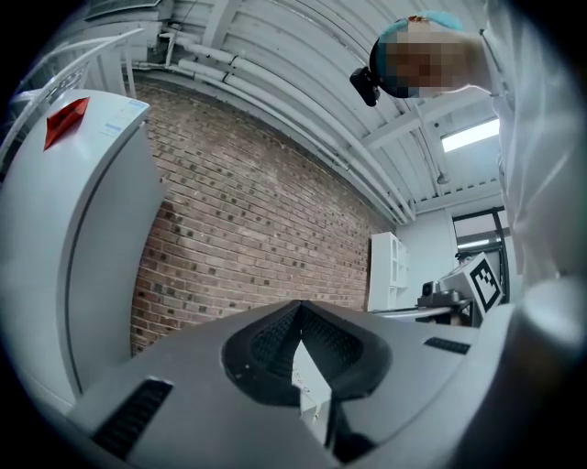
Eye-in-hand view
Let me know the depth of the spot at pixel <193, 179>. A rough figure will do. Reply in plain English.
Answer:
Roughly 73 cm from the viewpoint.
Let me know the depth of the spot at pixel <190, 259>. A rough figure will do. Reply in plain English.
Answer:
Roughly 67 cm from the viewpoint.
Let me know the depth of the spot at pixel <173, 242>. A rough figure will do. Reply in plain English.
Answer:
Roughly 63 cm from the viewpoint.
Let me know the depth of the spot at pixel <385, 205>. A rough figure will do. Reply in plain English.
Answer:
Roughly 196 cm from the viewpoint.
